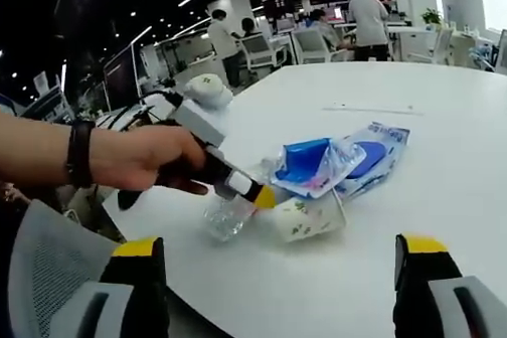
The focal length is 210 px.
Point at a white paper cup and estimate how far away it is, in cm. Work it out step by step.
Location: (298, 218)
Edge pixels: (273, 225), (341, 206)
Apparent span = √((341 − 273)² + (225 − 206)²) = 71 px
True span ≈ 8.4 cm
Distance = focal length × true span / apparent span = 210 × 8.4 / 71 = 24.8 cm
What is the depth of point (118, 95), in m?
0.665
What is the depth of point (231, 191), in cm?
25.8
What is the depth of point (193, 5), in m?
4.477
